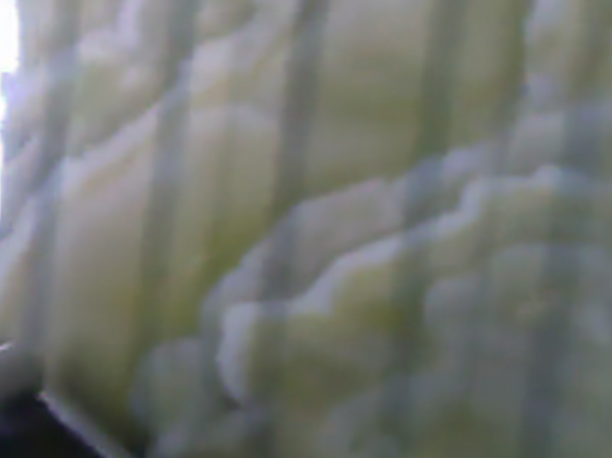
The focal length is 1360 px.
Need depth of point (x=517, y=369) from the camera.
41.5 centimetres

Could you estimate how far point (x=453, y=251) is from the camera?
41.5 centimetres

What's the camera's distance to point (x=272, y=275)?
42.8 centimetres

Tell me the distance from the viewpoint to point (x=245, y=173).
42.6 centimetres

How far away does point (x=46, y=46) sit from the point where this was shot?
43.7 centimetres

